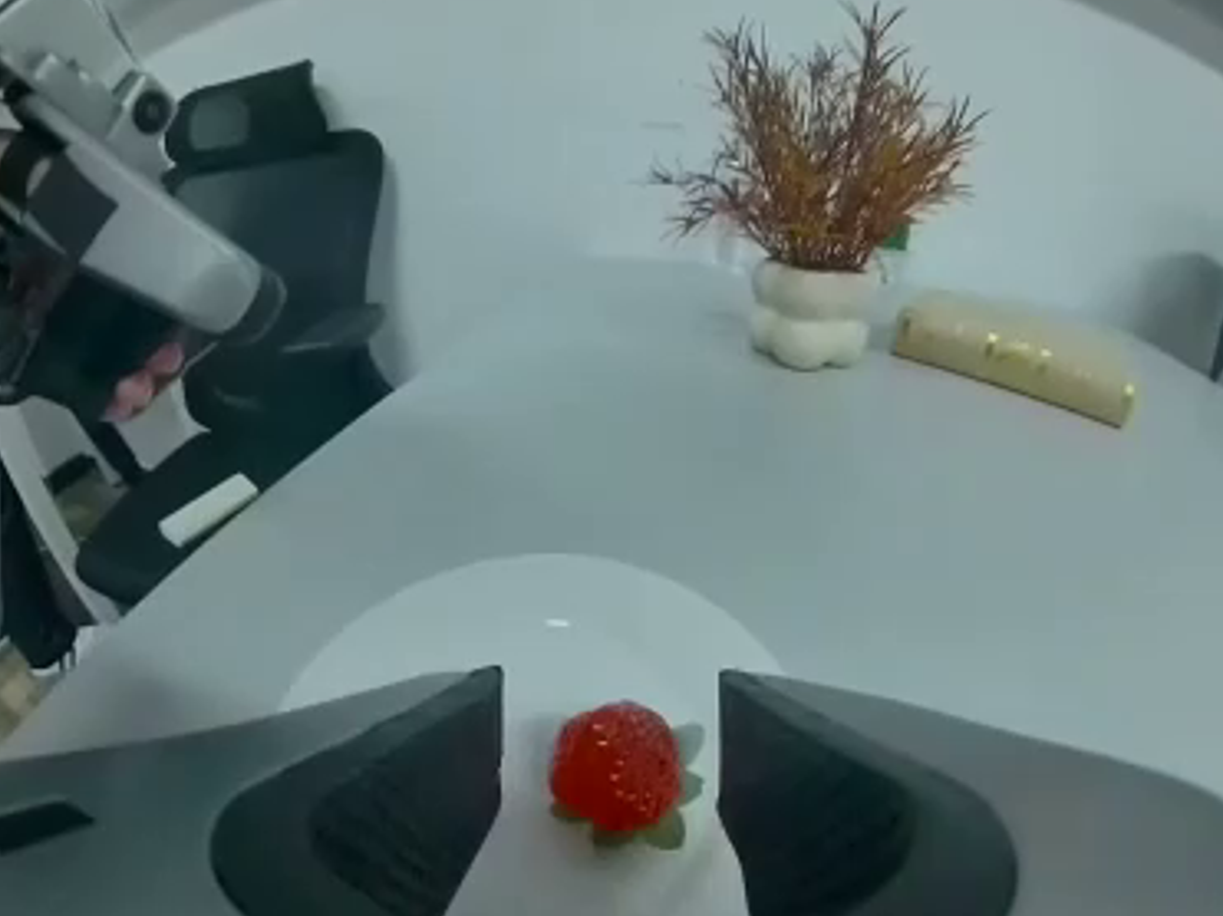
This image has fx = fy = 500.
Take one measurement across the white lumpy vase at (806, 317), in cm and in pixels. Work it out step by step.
Actual size ≈ 9.3 cm
Edges: (752, 312), (864, 324)
Size in the image = √((864 − 752)² + (324 − 312)²) = 113 px
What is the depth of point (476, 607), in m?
0.17
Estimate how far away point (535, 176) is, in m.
0.80
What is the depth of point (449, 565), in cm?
19.6
